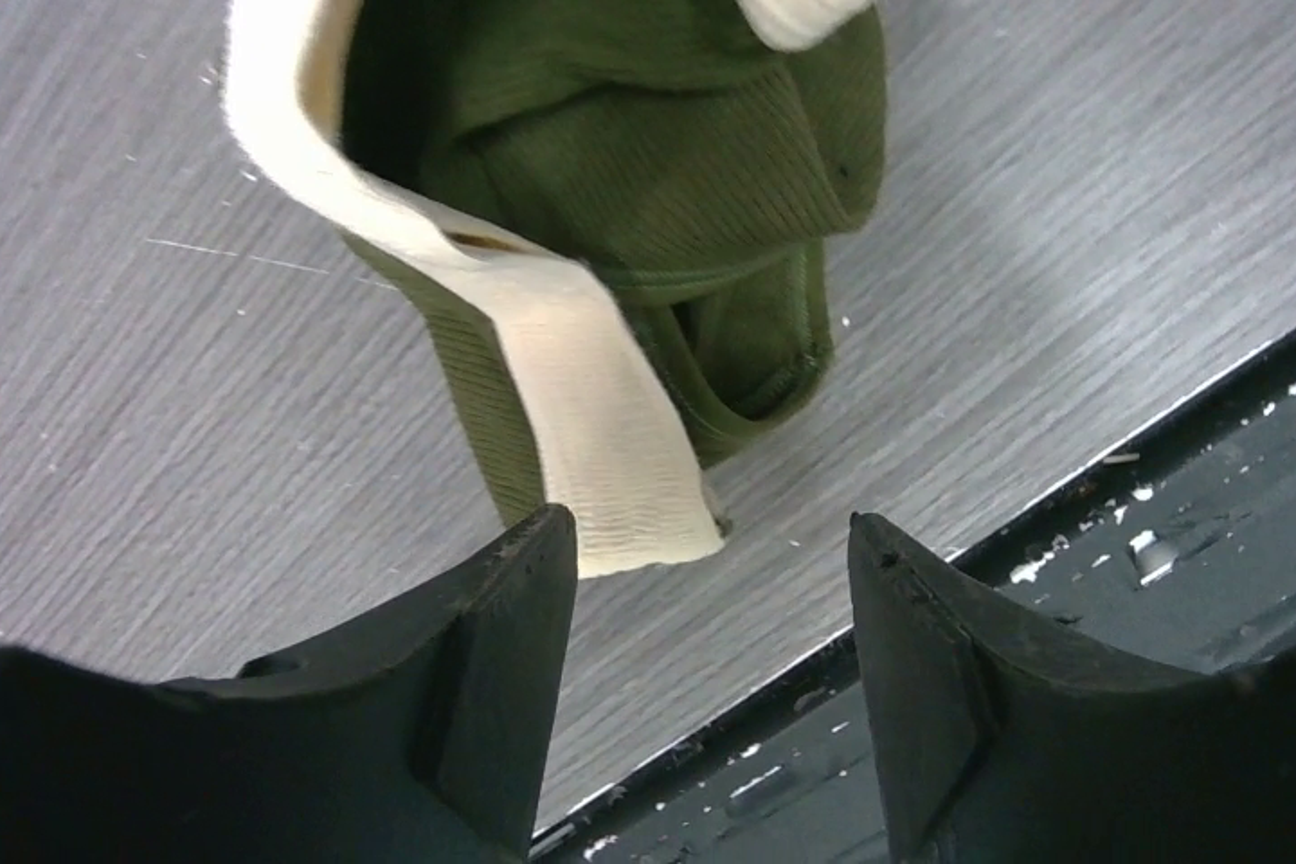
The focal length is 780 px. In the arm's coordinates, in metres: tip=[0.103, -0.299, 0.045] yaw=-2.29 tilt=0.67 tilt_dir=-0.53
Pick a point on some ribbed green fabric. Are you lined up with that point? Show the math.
Ribbed green fabric: at (602, 121)
Spot straight below the gripper: (710, 526)
Offset right in the picture: about -0.017 m
Offset up in the picture: about 0.074 m
Picture right, in the arm's axes = (cos(yaw), sin(yaw)) = (cos(-2.29), sin(-2.29)) = (-0.659, -0.752)
Picture up, in the arm's axes = (-sin(yaw), cos(yaw)) = (0.752, -0.659)
Move = offset right * picture right + offset up * picture up = -0.017 * (-0.659, -0.752) + 0.074 * (0.752, -0.659) = (0.067, -0.036) m
Goal = tip + move = (0.103, -0.299) + (0.067, -0.036) = (0.170, -0.335) m
Distance to move = sqrt(0.067^2 + (-0.036)^2) = 0.076 m
Lined up (within 0.02 m)? 0.076 >= 0.02, so no
